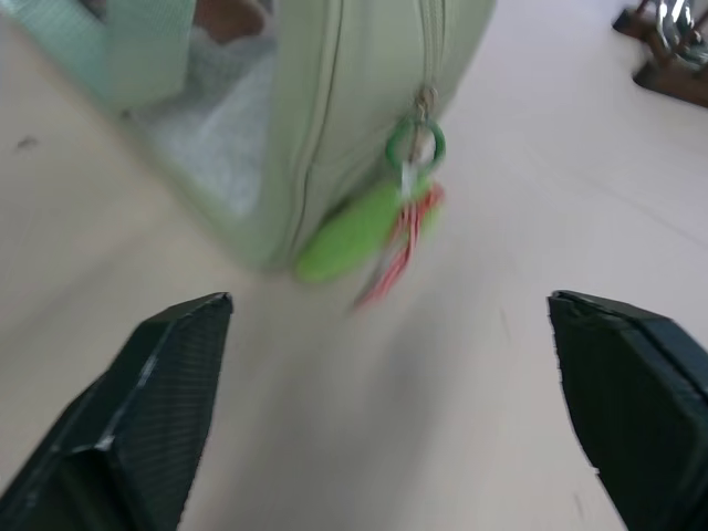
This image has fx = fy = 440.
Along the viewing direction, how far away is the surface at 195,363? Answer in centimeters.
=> Roughly 7.8 centimeters.
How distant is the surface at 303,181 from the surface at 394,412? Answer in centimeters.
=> About 9.8 centimeters, straight-line.
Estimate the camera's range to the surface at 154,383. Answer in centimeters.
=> Estimated at 6.4 centimeters.
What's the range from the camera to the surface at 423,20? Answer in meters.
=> 0.144 meters or so.
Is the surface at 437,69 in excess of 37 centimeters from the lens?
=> no
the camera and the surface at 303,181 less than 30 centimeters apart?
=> yes
